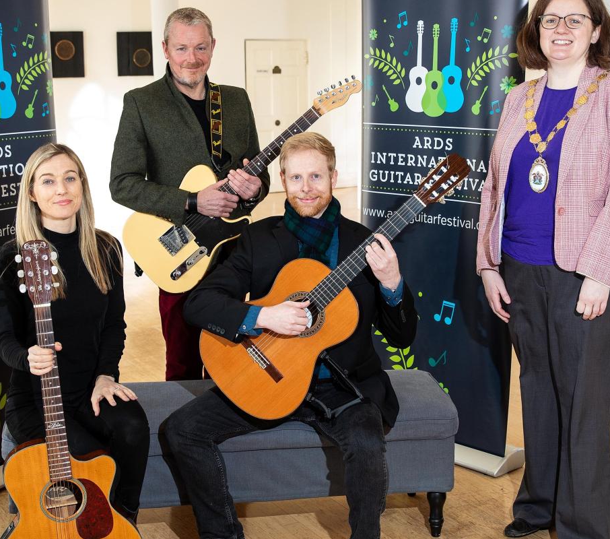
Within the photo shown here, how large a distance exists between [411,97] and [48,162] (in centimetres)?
148

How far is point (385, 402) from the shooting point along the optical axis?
9.37ft

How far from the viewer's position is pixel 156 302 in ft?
20.9

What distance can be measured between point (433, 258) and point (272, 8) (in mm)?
9115

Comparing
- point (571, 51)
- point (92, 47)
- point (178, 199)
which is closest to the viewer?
point (571, 51)

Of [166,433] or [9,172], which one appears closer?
[166,433]

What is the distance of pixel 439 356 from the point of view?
365 cm

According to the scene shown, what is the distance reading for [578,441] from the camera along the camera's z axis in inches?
111

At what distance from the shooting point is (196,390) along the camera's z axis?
3.18m

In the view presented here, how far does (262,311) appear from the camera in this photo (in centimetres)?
272

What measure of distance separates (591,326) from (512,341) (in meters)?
0.38

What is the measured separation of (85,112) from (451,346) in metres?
8.41

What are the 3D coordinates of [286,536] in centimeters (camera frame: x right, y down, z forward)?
(-6, 91, 308)

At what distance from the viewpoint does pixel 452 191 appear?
3497 mm

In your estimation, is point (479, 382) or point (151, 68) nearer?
point (479, 382)

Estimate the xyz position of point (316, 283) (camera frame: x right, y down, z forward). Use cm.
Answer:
(3, 4, 278)

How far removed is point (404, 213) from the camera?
2.71 meters

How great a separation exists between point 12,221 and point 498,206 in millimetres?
1843

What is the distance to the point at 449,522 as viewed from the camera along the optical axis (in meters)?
3.18

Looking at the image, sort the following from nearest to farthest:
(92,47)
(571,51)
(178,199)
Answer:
(571,51)
(178,199)
(92,47)

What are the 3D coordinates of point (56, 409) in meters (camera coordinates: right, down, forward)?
(-0.70, 0.39, 2.50)

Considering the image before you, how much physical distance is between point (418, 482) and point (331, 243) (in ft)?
2.81
